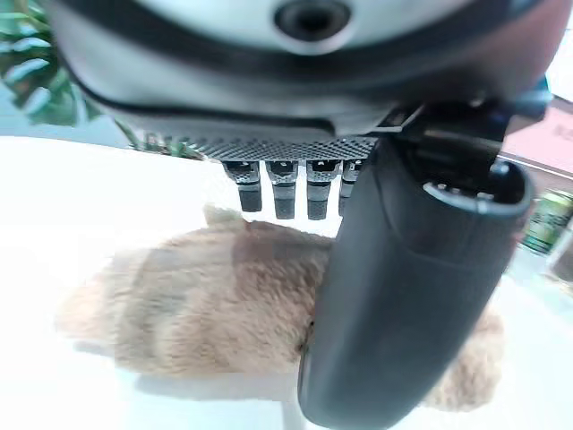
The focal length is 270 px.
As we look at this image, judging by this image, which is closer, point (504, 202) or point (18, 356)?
point (504, 202)

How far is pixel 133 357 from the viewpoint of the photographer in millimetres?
125

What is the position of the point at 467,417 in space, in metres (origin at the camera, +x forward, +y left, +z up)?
(0.158, -0.098, -0.111)

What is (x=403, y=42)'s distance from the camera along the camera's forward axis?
42 millimetres

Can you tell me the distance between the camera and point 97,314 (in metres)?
0.136

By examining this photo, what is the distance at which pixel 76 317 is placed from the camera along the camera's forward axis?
14.4 cm

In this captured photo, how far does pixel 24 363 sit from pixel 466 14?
20.8cm

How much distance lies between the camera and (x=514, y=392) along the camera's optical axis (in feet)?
0.590

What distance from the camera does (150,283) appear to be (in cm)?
12.3

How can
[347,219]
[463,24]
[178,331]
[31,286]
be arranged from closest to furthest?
[463,24] → [347,219] → [178,331] → [31,286]

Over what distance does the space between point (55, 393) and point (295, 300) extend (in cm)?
12.2

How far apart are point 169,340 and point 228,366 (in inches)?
1.06

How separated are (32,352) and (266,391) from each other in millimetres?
121

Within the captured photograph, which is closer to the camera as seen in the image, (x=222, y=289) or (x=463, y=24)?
(x=463, y=24)

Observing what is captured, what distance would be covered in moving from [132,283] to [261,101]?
11.5 centimetres

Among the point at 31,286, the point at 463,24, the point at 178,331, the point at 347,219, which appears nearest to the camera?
the point at 463,24

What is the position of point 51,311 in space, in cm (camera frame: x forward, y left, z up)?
(15.4, 14.1, -4.8)

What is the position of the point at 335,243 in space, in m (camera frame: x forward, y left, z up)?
(0.082, -0.011, -0.005)

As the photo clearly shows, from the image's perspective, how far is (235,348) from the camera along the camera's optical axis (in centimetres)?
10.9

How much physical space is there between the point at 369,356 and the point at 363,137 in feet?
0.180

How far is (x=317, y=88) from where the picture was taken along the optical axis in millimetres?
48

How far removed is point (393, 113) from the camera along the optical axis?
53mm
